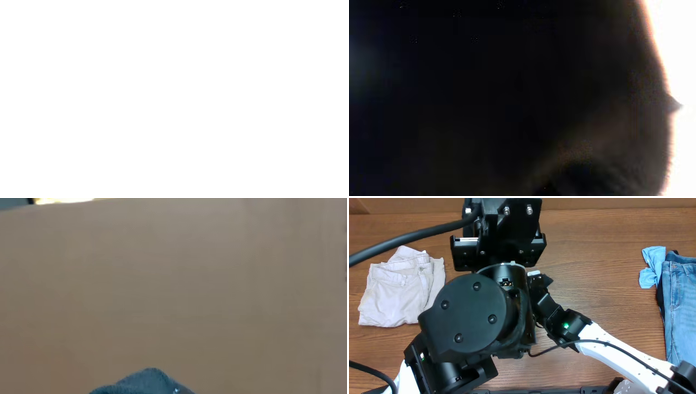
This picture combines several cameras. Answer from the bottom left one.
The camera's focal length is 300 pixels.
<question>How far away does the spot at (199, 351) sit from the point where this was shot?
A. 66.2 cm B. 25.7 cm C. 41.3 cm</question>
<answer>A.</answer>
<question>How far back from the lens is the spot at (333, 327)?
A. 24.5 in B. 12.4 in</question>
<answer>A.</answer>
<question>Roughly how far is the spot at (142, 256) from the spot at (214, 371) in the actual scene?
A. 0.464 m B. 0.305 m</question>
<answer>B.</answer>
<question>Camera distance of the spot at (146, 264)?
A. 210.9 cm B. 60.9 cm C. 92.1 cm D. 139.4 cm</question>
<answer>B.</answer>
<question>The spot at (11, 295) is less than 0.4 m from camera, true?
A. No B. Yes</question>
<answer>A.</answer>
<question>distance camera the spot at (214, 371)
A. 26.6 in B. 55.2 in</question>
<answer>A.</answer>
